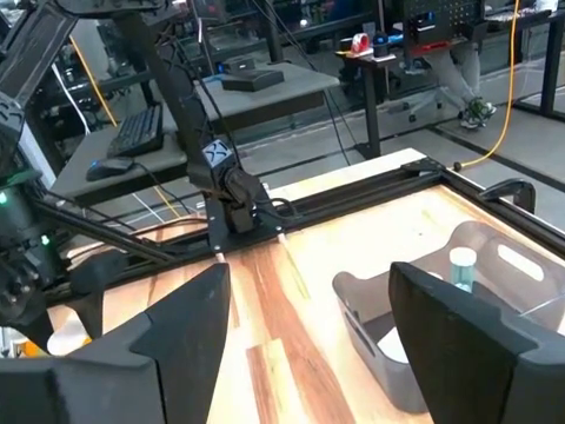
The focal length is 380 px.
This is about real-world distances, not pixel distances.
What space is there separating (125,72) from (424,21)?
2.389 meters

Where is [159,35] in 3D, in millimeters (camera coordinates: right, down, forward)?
(-155, -222, 476)

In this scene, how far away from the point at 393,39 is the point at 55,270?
237.9 cm

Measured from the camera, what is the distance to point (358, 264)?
0.545m

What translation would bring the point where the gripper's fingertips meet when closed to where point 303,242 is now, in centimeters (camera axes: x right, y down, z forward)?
(2.4, 3.1, 51.3)

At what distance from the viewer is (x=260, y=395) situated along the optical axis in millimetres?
395

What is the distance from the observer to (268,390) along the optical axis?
0.398 meters

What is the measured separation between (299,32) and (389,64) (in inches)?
55.54

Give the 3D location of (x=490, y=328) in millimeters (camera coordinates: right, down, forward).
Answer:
(36, 20, 67)

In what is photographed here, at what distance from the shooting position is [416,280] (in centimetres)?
9.0

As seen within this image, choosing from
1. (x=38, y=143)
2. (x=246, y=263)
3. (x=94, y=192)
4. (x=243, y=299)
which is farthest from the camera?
(x=38, y=143)

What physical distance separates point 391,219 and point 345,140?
8.417ft

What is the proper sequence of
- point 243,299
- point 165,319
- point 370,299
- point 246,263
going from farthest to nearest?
point 246,263, point 243,299, point 370,299, point 165,319

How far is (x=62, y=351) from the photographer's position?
0.429 meters

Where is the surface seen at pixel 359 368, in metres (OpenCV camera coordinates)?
(0.081, 0.163, 0.399)

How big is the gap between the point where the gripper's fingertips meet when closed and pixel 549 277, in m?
0.348

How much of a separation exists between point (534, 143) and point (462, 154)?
0.455 metres

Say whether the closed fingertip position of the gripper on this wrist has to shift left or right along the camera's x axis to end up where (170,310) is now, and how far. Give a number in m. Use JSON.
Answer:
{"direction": "left", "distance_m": 0.032}

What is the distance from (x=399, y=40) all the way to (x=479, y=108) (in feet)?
3.110

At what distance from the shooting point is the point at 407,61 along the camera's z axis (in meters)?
2.147

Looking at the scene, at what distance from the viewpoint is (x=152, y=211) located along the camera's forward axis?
7.643 feet

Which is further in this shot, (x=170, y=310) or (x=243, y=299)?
(x=243, y=299)

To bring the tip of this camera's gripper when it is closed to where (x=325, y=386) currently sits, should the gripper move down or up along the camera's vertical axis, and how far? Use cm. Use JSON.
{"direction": "down", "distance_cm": 15.9}

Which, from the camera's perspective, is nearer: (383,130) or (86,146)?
(86,146)

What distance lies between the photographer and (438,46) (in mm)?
2083

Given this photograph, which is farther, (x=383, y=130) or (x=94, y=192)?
(x=383, y=130)

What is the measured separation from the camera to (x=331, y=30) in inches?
130.07
